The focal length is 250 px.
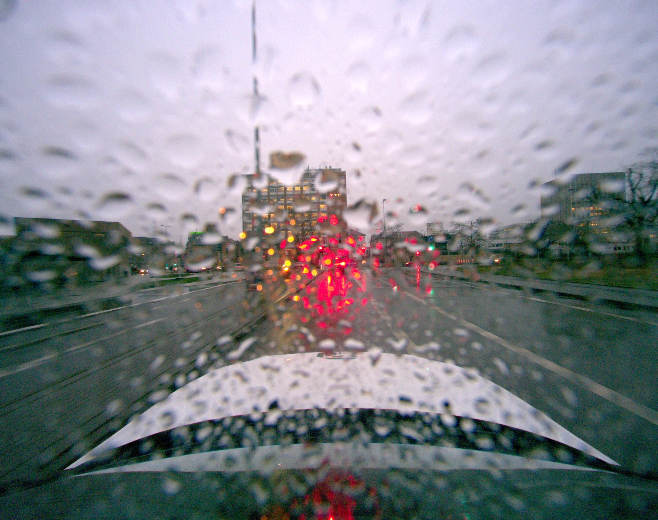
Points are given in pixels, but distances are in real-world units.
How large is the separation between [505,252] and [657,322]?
277 ft

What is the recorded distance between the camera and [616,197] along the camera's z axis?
24.6 m

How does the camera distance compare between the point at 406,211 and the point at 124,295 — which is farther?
the point at 406,211

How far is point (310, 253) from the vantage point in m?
35.1

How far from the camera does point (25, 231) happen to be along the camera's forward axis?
94.4ft

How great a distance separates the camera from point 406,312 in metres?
7.12

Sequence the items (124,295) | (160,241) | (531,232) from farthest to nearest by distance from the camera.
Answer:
1. (531,232)
2. (160,241)
3. (124,295)

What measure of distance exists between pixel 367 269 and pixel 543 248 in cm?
4731

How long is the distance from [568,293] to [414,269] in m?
17.8

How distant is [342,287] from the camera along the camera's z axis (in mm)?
34807

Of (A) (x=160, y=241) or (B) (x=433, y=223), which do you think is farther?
(B) (x=433, y=223)

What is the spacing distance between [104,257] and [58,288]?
45.8ft

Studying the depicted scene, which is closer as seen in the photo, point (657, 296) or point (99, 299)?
point (657, 296)

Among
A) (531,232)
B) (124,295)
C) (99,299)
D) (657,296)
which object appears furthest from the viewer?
(531,232)

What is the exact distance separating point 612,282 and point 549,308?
691 centimetres

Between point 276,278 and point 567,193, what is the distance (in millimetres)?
34396

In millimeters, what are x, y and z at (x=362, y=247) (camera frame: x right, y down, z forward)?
(4010, -1526, 34704)

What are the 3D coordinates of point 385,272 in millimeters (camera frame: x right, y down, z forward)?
(7172, 1929, 34252)

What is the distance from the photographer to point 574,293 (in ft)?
31.3

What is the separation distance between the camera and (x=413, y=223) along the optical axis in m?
27.3

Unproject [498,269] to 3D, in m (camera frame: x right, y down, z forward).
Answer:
(14.13, 0.90, 21.12)

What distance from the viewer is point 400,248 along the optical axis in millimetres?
27770

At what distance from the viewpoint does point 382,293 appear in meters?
34.0
